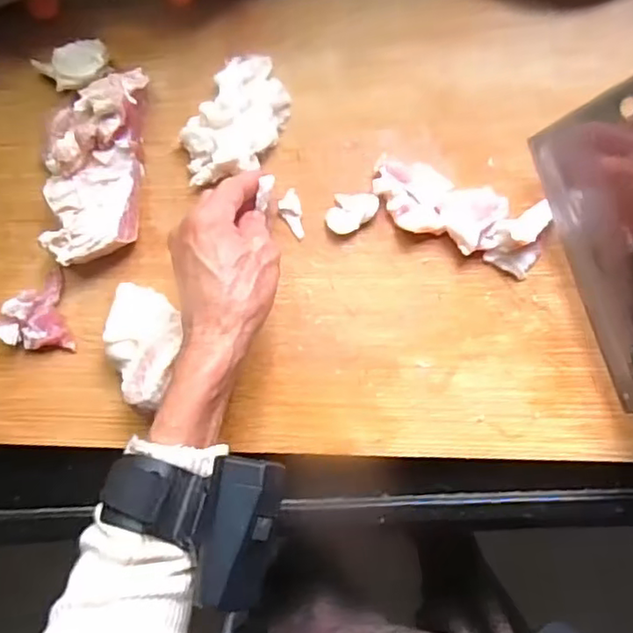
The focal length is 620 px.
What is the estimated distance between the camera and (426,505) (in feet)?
1.458

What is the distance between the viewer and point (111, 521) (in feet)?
1.018

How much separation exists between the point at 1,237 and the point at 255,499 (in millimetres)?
297

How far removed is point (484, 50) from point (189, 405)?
32.2 cm

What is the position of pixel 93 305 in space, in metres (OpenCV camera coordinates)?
(-0.165, -0.009, 0.447)

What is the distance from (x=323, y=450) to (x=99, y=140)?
10.45 inches

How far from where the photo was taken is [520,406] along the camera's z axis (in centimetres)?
42.4

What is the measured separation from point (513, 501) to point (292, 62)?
34.6cm

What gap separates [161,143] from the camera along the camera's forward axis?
0.454 meters

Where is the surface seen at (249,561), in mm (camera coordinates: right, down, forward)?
(-33, 116, 298)

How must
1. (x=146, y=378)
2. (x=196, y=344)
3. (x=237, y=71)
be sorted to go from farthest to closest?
(x=237, y=71) → (x=146, y=378) → (x=196, y=344)

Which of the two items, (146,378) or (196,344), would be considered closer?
(196,344)

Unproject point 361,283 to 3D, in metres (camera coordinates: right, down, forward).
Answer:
(0.030, -0.024, 0.437)

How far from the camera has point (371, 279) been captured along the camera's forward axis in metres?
0.436

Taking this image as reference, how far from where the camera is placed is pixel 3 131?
453 millimetres

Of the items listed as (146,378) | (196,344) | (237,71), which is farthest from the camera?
(237,71)

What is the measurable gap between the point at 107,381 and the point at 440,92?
1.030 ft

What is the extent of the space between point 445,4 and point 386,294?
21.4cm

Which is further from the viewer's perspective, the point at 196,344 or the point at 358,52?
the point at 358,52

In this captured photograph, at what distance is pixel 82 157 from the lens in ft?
1.397

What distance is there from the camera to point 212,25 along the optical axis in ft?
1.507

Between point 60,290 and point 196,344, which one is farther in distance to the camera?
point 60,290

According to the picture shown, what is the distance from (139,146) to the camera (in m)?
0.438
